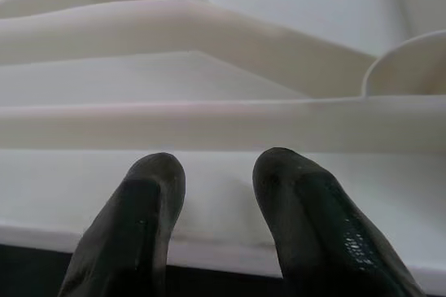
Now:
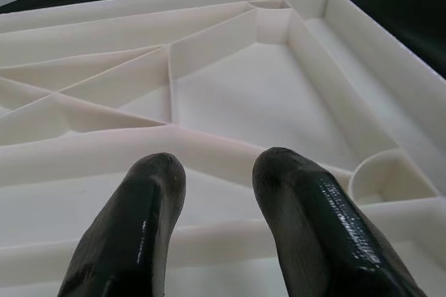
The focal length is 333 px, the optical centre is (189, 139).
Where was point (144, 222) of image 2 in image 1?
on the gripper
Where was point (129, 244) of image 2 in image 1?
on the gripper
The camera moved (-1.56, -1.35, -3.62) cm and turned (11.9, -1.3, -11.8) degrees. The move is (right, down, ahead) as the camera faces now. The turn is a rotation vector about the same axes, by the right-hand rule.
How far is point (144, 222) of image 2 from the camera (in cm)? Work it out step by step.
Same point in image 1: it moves with the camera, so can't triangulate
Depth: about 6.2 cm
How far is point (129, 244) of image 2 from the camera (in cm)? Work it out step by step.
Same point in image 1: it moves with the camera, so can't triangulate
Depth: about 5.9 cm
